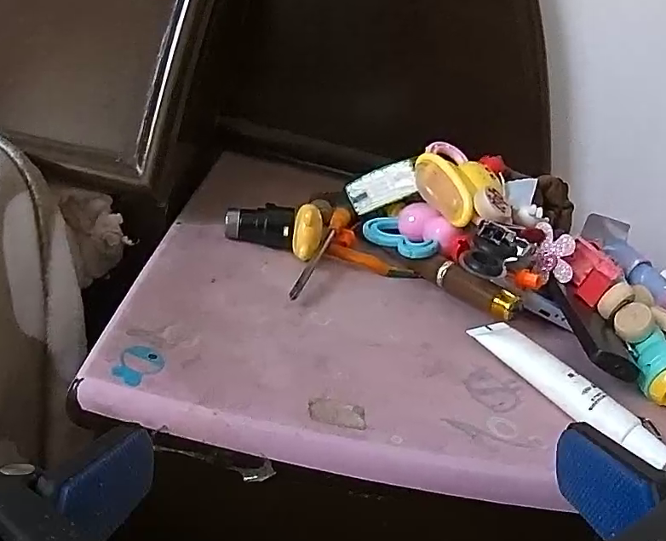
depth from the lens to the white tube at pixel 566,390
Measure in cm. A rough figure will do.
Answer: 31 centimetres.
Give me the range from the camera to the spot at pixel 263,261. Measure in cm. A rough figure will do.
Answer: 38 centimetres.
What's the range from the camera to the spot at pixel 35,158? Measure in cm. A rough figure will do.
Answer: 38 centimetres.
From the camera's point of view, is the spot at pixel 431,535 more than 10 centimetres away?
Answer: Yes.
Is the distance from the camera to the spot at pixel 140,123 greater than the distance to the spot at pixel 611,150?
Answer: No.
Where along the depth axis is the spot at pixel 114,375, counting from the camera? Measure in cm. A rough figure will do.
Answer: 25 centimetres.
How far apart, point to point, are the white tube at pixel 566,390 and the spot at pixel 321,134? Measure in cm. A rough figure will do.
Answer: 36 centimetres.
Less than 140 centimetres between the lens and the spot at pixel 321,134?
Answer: Yes.
